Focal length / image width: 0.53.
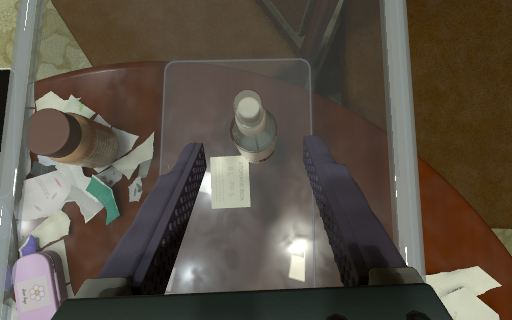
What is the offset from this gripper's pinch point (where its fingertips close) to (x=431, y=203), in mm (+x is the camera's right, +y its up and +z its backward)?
(186, -51, -124)

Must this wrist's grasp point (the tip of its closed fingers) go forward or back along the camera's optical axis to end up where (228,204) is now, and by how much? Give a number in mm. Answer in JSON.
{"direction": "forward", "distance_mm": 131}

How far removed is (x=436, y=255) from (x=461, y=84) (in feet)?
1.565

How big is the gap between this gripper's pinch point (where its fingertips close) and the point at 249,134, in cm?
2.6

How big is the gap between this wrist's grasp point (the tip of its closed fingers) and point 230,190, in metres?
0.141

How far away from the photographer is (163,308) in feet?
0.191

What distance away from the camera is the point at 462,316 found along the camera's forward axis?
0.275 m

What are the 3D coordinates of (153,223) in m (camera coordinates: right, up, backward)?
(-0.037, -0.023, -0.099)

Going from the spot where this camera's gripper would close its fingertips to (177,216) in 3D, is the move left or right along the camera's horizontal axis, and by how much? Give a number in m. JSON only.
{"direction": "left", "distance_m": 0.030}

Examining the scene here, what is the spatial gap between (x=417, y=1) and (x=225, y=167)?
62.4 centimetres

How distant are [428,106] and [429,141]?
76mm

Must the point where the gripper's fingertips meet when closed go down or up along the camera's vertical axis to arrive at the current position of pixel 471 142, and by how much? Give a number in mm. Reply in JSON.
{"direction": "up", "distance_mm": 31}

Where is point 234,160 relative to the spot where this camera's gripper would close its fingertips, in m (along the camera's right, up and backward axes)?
(-0.022, -0.006, -0.137)

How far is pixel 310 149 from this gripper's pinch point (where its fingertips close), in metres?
0.037

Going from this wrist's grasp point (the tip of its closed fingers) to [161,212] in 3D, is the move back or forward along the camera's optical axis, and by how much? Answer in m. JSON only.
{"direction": "back", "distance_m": 0.063}

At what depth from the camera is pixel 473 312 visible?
0.274 metres

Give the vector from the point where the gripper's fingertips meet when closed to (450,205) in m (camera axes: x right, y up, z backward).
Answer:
(0.205, -0.053, -0.123)

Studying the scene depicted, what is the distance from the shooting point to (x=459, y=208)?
29.0cm

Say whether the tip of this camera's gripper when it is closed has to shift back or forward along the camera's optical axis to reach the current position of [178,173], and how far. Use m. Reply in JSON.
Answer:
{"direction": "back", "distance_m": 0.038}

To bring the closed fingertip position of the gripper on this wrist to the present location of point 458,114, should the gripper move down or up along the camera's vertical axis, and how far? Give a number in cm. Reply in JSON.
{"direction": "up", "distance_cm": 9.1}
